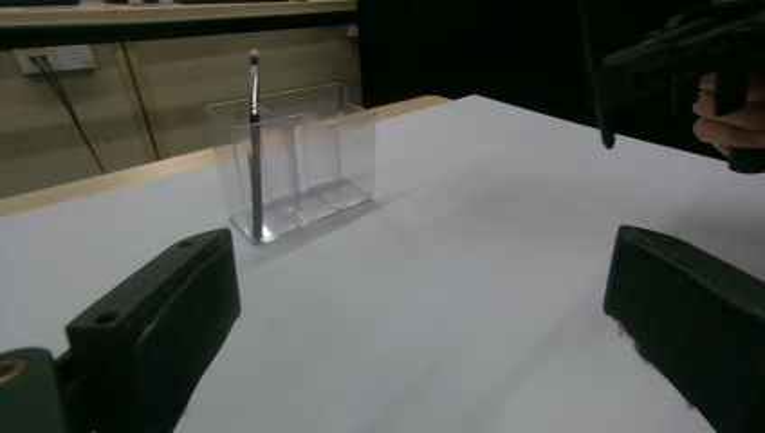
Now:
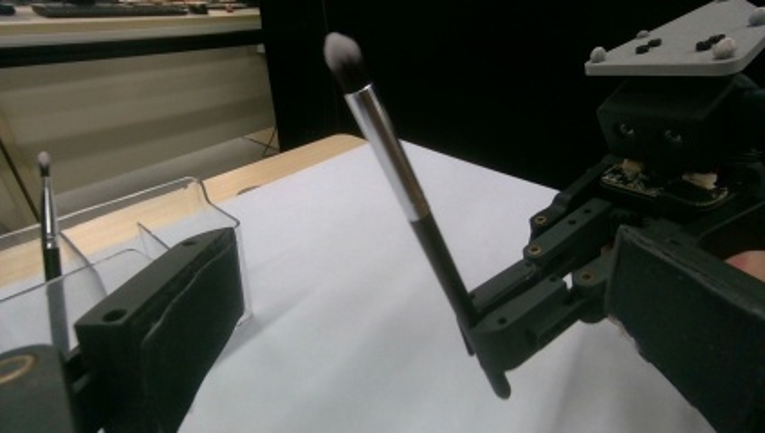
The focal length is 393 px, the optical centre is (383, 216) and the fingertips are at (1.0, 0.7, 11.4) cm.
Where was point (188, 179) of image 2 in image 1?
[338, 85]
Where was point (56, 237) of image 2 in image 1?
[257, 104]
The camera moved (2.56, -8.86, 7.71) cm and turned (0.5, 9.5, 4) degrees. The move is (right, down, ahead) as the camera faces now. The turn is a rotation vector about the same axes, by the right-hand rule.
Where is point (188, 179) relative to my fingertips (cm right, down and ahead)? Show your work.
Match in image 1: (338, 85)
Lens distortion: small
With the camera's turn undone = (338, 85) rotated by (-0.5, -9.5, -4) degrees = (261, 90)
Parallax in y = 90 - 179 = -89 px
Pixels from centre = 90 - 216 = -126 px
Depth = (focal length * move down - pixels from centre * move ahead) / parallax = (393 * (-8.86) - (-126) * 7.71) / (-89) = (-3481.98 - (-971.46)) / (-89) = -2510.52 / (-89) = 28.2 cm
Right of the camera = (x - centre x) * depth / focal length = (188 - 383) * 28.2 / 393 = -14.0 cm
Down from the camera = (y - centre y) * depth / focal length = (179 - 216) * 28.2 / 393 = -2.7 cm
Offset = (right, down, depth) - fingertips = (-14.0, -2.7, 28.2) - (1.0, 0.7, 11.4) = (-15.0, -3.4, 16.8) cm
Between the fingers? no
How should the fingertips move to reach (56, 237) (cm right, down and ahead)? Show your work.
Match in image 1: (257, 104)
Lens distortion: small
With the camera's turn undone = (257, 104) rotated by (-0.5, -9.5, -4) degrees = (173, 112)
Parallax in y = 112 - 237 = -125 px
Pixels from centre = 112 - 216 = -104 px
Depth = (focal length * move down - pixels from centre * move ahead) / parallax = (393 * (-8.86) - (-104) * 7.71) / (-125) = (-3481.98 - (-801.84)) / (-125) = -2680.14 / (-125) = 21.4 cm
Right of the camera ~ -18.0 cm
Down from the camera ~ 1.1 cm
Offset = (right, down, depth) - fingertips = (-18.0, 1.1, 21.4) - (1.0, 0.7, 11.4) = (-19.0, 0.4, 10.0) cm
Between the fingers? no
